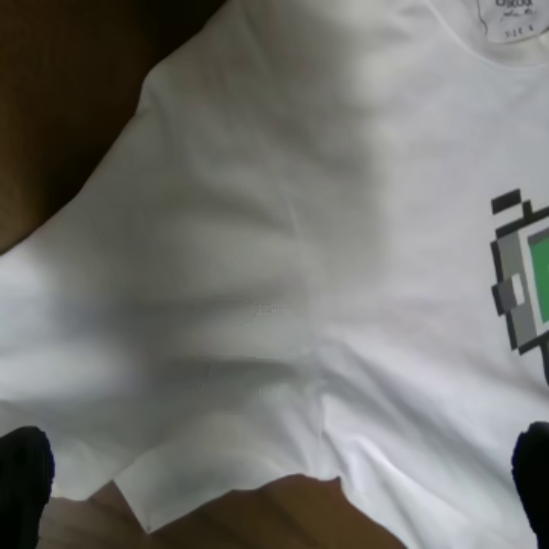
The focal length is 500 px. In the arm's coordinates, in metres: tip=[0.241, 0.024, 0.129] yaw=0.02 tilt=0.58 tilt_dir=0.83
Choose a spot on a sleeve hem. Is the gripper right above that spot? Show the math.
Sleeve hem: at (174, 488)
Going straight down, the gripper lands at: (155, 335)
Error right in the picture ≈ 0.008 m
Error up in the picture ≈ -0.072 m
Picture right, in the arm's axes = (cos(yaw), sin(yaw)) = (cos(0.02), sin(0.02)) = (1.000, 0.020)
Picture up, in the arm's axes = (-sin(yaw), cos(yaw)) = (-0.020, 1.000)
Move = error right * picture right + error up * picture up = 0.008 * (1.000, 0.020) + (-0.072) * (-0.020, 1.000) = (0.009, -0.072) m
New position = tip + move = (0.241, 0.024) + (0.009, -0.072) = (0.250, -0.048) m
Length of the move = sqrt(0.009^2 + (-0.072)^2) = 0.073 m
Lined up (within 0.02 m)? 0.073 >= 0.02, so no
